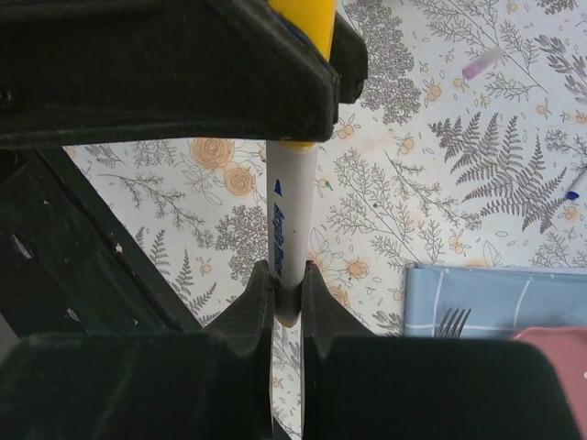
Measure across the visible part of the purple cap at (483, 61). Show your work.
Actual size ≈ 4.7 cm
Opposite edges: (463, 76), (501, 49)
Size in the image = sqrt((501 - 463)^2 + (76 - 49)^2) = 47 px
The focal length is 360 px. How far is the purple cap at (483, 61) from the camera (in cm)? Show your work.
Distance = focal length * actual size / size in the image = 360 * 4.7 / 47 = 36.0 cm
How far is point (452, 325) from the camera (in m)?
0.349
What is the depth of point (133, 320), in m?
0.348
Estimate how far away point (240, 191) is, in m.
0.351
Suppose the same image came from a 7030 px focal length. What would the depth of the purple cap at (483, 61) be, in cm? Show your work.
Distance = focal length * actual size / size in the image = 7030 * 4.7 / 47 = 703.0 cm
